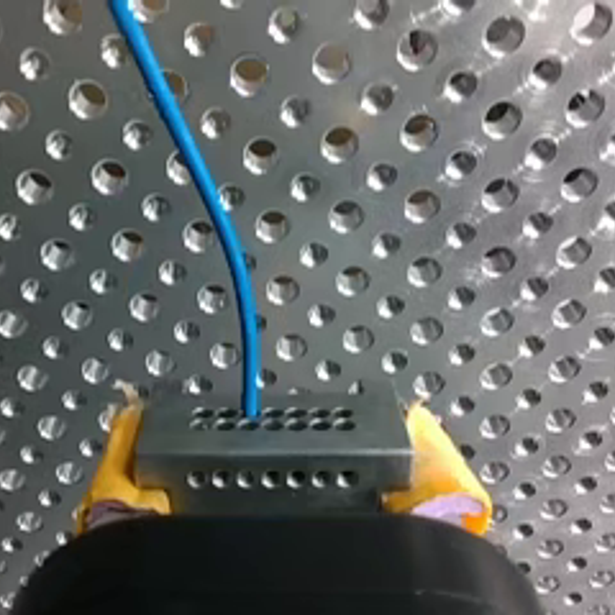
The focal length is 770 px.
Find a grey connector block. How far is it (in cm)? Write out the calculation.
Position in the image: (311, 459)
Edges: (136, 455), (407, 445)
Size in pixels = sqrt((407 - 136)^2 + (455 - 445)^2) = 271 px
Physical size: about 4.1 cm
Distance from the camera = focal length * physical size / size in pixels = 770 * 4.1 / 271 = 11.6 cm
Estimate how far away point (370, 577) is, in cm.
7.9
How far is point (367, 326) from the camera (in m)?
0.227
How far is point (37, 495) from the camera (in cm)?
26.6
